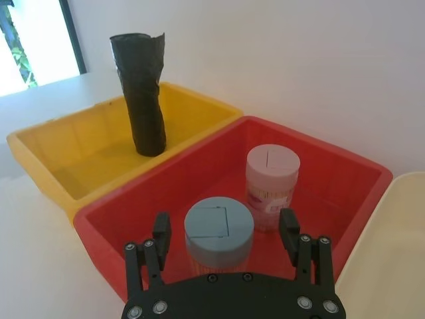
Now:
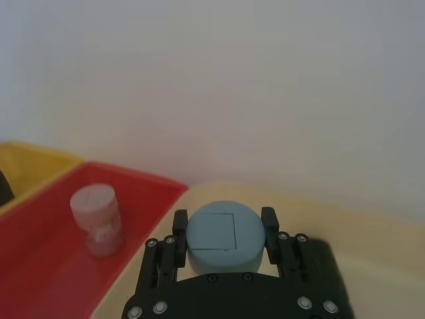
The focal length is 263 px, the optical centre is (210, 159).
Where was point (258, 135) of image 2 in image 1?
out of view
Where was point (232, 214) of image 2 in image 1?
moved
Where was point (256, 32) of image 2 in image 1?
out of view
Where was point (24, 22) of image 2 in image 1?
out of view
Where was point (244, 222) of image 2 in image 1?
moved
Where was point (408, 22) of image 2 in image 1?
out of view
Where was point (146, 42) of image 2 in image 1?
out of view
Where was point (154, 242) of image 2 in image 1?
on the gripper
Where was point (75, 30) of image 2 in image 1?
out of view
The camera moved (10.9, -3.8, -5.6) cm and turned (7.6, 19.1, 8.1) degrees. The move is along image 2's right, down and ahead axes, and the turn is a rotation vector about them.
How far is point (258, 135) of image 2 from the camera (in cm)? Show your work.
Same point in image 1: out of view, so can't triangulate
Depth by eye: about 37.6 cm
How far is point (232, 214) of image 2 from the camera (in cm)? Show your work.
Same point in image 1: it moved, so can't triangulate
Depth by eye: about 15.7 cm
